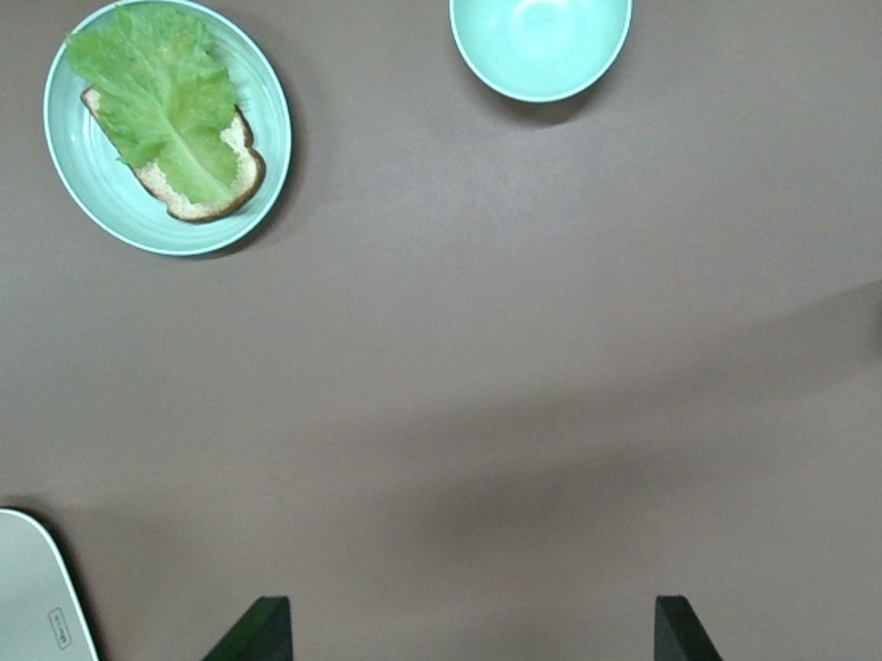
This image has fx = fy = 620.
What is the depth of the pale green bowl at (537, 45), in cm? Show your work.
Real size ≈ 12.4 cm
Edge pixels: (458, 45), (622, 45)
Apparent size = 622 - 458 = 164 px
Distance = focal length · real size / apparent size = 620 · 12.4 / 164 = 46.9 cm
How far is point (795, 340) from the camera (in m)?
0.549
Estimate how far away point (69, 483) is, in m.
0.576
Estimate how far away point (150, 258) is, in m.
0.537
